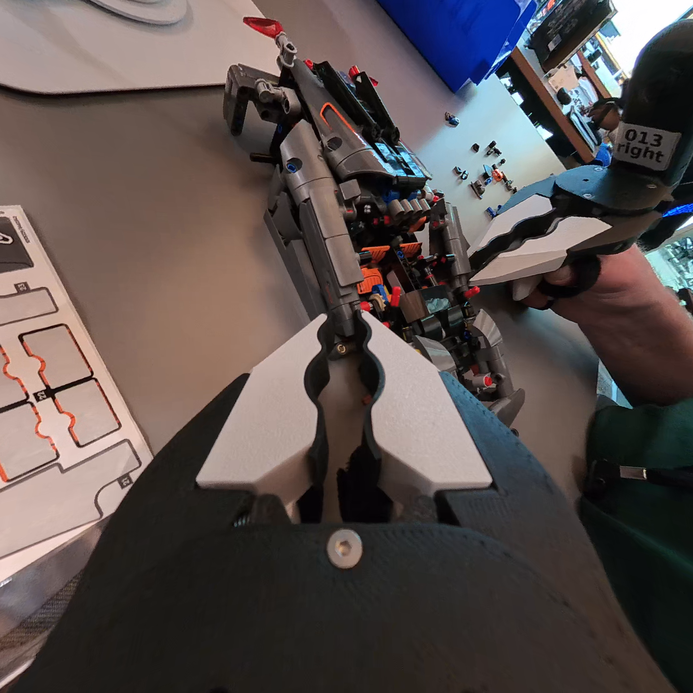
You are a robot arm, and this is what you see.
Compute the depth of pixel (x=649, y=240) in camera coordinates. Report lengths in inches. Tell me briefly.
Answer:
The camera sees pixel (x=649, y=240) at a depth of 66.2 in.
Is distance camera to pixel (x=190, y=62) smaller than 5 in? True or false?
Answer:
false
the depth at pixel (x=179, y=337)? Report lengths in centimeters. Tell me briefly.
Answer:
The range from the camera to pixel (x=179, y=337) is 13.6 cm.
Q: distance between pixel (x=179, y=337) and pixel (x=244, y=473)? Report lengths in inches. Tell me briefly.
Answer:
The actual distance between pixel (x=179, y=337) and pixel (x=244, y=473) is close to 3.8 in.
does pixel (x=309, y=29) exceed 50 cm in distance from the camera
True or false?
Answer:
false
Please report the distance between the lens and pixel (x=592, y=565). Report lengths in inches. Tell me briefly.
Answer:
Along the camera's viewing axis, pixel (x=592, y=565) is 2.0 in out.
